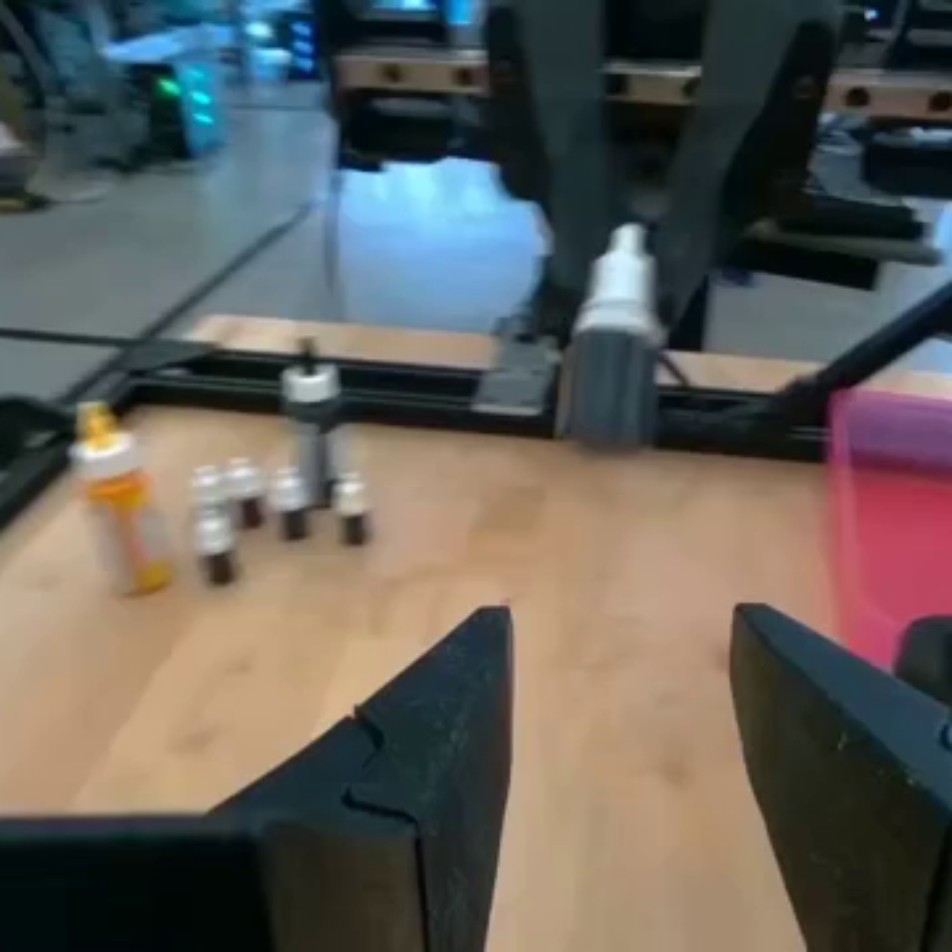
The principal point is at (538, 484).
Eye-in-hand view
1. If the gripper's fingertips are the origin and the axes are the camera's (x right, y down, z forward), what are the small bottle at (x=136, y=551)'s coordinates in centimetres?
(-24.0, 1.9, 37.8)
